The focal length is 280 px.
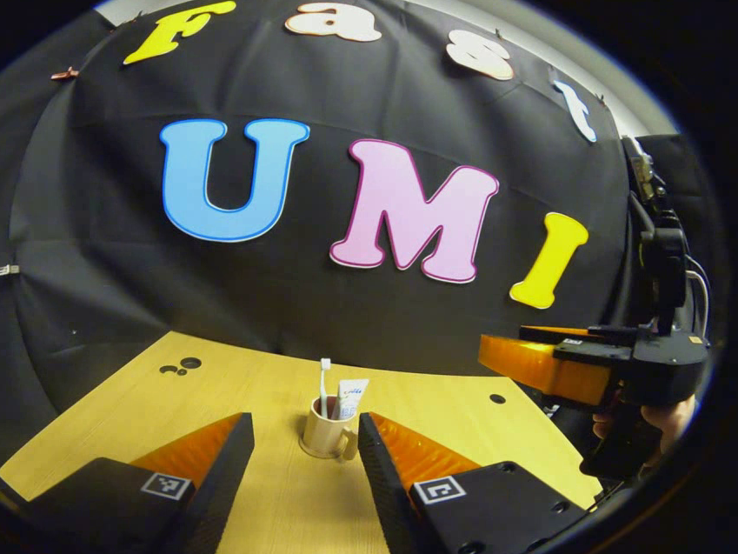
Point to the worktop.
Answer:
(295, 513)

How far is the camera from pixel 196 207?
496 mm

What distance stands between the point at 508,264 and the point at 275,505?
77.0 cm

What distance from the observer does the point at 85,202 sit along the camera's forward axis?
387 millimetres

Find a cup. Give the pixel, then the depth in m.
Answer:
(327,435), 0.379 m

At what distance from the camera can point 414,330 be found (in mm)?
714

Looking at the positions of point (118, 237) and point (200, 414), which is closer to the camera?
point (200, 414)

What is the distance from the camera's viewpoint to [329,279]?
0.624m

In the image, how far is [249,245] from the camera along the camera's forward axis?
564 millimetres

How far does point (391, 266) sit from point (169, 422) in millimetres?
593

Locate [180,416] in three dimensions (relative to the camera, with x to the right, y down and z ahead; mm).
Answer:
(-338, 296, 367)

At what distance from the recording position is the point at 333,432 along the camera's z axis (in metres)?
0.378

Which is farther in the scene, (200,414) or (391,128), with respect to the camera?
(391,128)

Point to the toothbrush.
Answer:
[325, 365]

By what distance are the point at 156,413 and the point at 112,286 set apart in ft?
1.334

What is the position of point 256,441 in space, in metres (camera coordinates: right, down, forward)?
(-0.184, 0.332, 0.383)

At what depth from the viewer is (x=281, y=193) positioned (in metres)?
0.533

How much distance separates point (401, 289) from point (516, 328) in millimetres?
422

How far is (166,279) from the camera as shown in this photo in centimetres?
56.1
